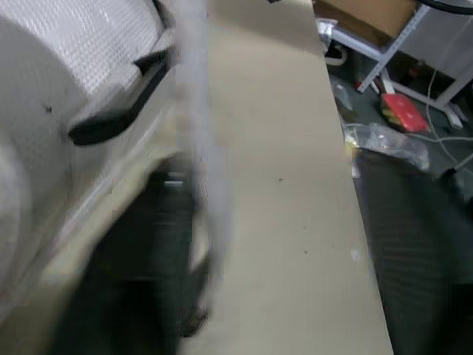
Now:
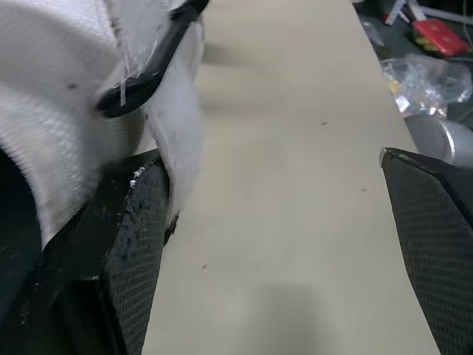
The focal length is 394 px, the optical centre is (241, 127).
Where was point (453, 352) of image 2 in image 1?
on the gripper
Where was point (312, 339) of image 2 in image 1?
out of view
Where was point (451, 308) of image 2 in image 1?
on the gripper
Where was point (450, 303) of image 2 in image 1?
on the gripper
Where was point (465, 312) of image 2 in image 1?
on the gripper
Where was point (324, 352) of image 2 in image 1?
out of view
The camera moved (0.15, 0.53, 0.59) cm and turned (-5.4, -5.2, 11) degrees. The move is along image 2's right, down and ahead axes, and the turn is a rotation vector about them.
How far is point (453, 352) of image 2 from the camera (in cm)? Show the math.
Same point in image 1: it moves with the camera, so can't triangulate
Depth by eye ≈ 6.8 cm
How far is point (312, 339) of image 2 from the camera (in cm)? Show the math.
Same point in image 1: out of view, so can't triangulate
Depth by eye ≈ 14.5 cm
